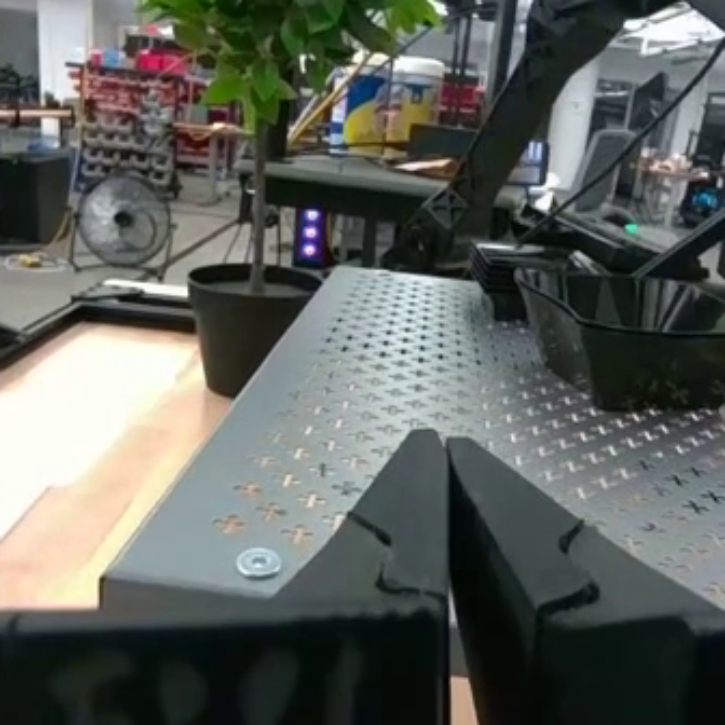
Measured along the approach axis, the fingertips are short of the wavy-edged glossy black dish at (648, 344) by 14.1cm.
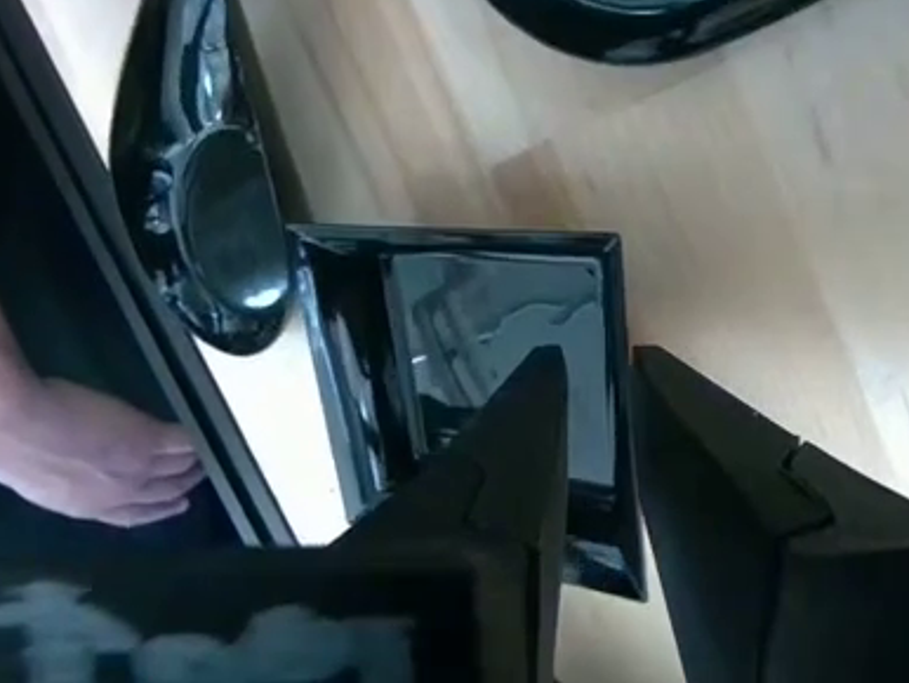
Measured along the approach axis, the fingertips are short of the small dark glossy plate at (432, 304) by 2.4cm.
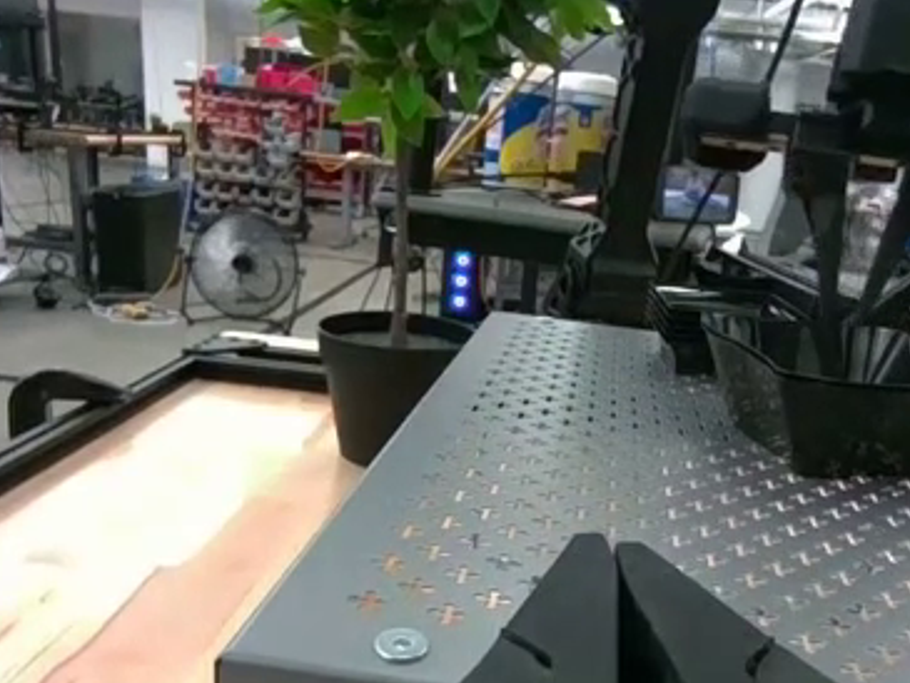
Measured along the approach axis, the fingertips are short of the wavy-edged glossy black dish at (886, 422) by 14.7cm.
